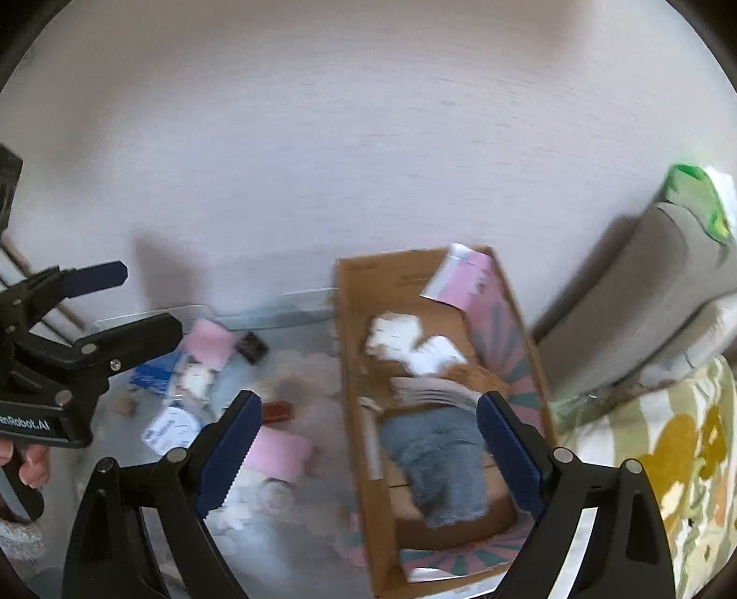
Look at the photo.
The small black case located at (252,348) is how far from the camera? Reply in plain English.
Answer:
The camera is separated from the small black case located at (252,348) by 314 millimeters.
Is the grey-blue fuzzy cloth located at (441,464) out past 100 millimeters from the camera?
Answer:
yes
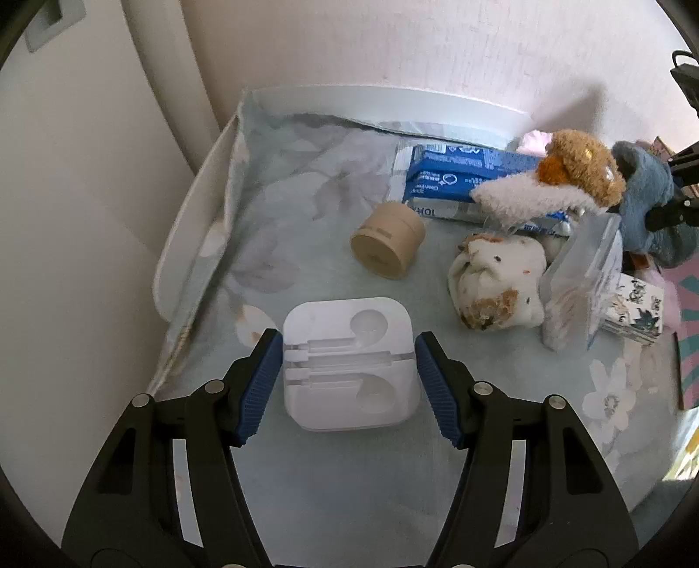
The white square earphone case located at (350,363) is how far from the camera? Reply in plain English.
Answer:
The camera is separated from the white square earphone case located at (350,363) by 106 millimeters.
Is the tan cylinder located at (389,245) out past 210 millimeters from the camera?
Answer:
no
